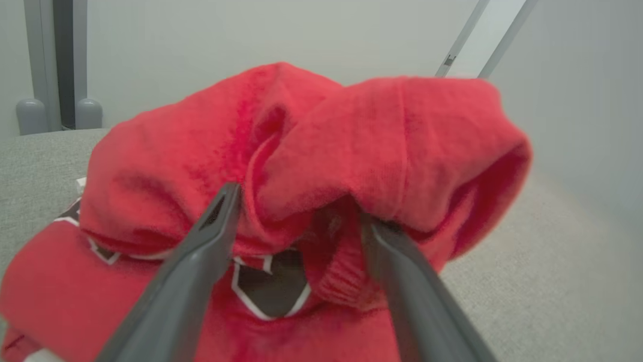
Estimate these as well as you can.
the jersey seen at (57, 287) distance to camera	9 cm.
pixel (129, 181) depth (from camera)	10 cm.
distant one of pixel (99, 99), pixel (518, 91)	Pixel (518, 91).
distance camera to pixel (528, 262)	29 cm.
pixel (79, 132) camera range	25 cm.
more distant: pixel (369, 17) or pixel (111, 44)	Pixel (369, 17).
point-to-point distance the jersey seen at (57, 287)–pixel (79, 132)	23 cm.
